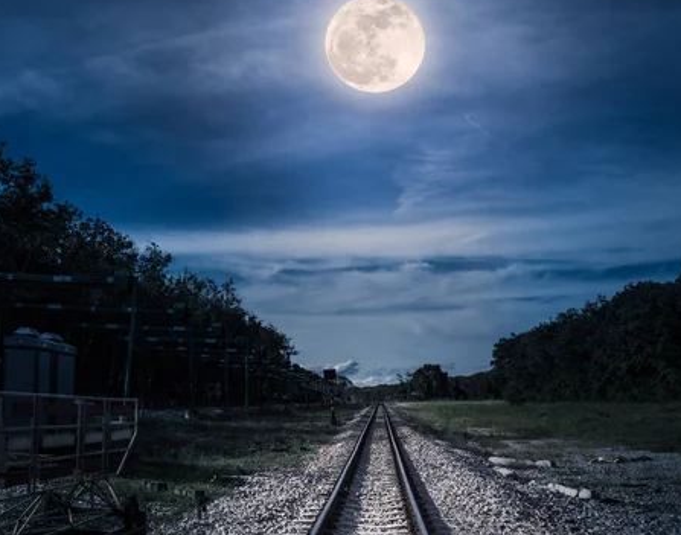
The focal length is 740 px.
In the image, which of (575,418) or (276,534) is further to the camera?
(575,418)

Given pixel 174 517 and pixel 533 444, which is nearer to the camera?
pixel 174 517

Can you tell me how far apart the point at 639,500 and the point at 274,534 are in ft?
22.7

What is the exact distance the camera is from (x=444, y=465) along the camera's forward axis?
18.5 metres

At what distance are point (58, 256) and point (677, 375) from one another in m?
41.0

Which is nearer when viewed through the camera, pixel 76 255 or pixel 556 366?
pixel 76 255

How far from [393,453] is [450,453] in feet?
5.92

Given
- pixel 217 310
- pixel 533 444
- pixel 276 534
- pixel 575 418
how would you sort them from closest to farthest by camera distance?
pixel 276 534, pixel 533 444, pixel 575 418, pixel 217 310

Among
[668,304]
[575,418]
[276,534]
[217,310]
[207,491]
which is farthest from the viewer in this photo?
[217,310]

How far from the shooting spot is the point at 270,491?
1433 centimetres

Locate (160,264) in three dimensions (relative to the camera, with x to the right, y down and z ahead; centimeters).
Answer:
(-1459, -24, 6085)

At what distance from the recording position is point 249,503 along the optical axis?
41.5 feet

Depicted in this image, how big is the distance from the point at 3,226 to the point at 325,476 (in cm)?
1943

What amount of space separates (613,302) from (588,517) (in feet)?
230

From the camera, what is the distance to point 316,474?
17255 mm

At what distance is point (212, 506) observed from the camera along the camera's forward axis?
40.4 ft

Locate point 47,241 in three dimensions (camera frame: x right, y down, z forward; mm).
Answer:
(-14091, -1246, 36352)

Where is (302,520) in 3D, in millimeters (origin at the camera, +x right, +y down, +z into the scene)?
(-545, 3654, 10710)

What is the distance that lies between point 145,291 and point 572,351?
142ft

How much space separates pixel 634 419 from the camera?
3939 cm

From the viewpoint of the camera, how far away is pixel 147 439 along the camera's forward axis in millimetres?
24168

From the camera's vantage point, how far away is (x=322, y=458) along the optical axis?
72.8 feet

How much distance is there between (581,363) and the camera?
7134 cm
